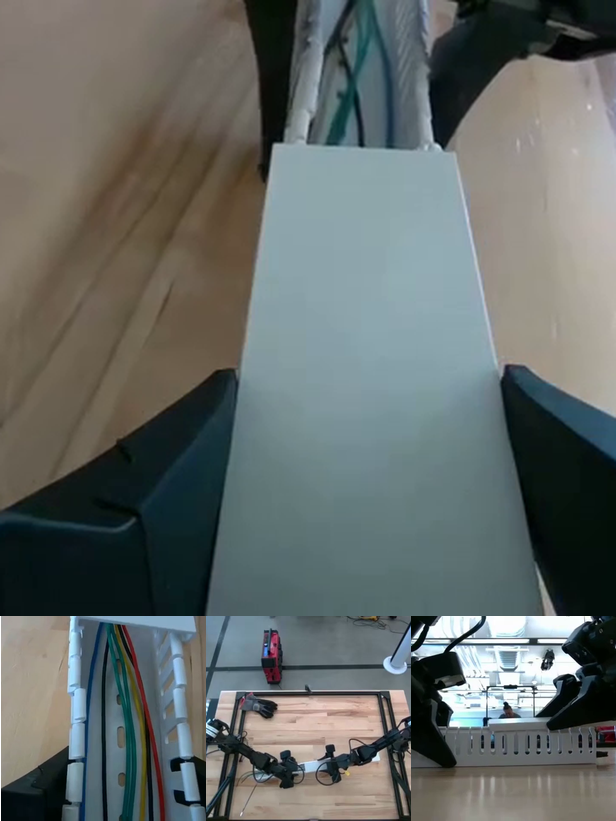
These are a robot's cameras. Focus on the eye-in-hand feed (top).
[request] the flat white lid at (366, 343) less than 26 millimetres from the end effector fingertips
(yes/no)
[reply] Yes.
